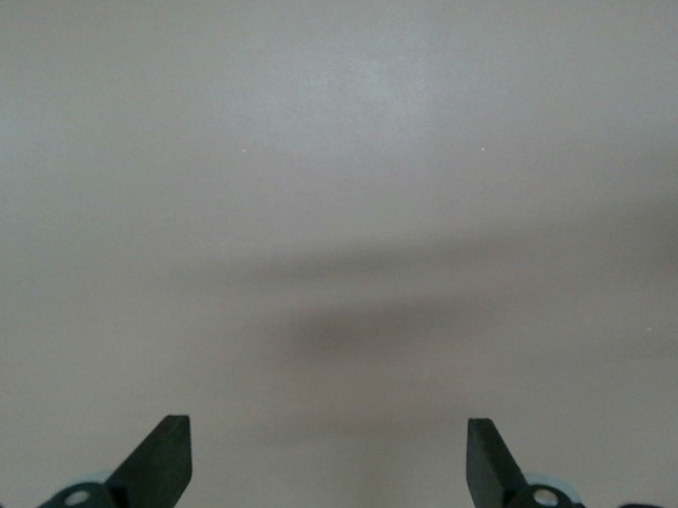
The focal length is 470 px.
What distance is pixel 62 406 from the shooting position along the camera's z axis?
0.626m

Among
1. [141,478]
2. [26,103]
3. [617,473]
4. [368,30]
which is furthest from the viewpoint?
[617,473]

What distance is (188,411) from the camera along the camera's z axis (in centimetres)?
61.8

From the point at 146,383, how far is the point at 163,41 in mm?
416

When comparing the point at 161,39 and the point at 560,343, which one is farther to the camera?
the point at 560,343

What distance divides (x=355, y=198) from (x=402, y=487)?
0.391m

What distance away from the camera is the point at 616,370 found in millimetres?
578

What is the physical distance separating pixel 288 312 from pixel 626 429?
0.465 m

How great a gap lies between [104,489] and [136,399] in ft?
1.862

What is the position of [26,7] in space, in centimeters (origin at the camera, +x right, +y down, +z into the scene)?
(-34.6, -27.3, 53.1)

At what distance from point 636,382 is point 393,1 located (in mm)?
550

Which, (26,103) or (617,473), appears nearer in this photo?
(26,103)

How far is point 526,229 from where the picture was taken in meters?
0.550

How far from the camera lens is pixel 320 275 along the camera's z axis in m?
0.574

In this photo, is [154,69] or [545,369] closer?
[154,69]

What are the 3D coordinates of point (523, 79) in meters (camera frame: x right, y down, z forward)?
(0.208, -0.197, 0.517)

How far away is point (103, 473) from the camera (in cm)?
64.1

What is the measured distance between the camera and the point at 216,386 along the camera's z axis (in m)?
0.610

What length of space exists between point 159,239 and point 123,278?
6.9 cm

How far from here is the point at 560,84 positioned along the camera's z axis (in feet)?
1.693

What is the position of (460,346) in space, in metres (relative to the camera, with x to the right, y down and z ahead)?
(0.152, 0.115, 0.582)

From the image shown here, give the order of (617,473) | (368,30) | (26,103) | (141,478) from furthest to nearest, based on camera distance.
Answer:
(617,473) → (26,103) → (368,30) → (141,478)

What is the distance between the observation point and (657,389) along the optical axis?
58.1 cm
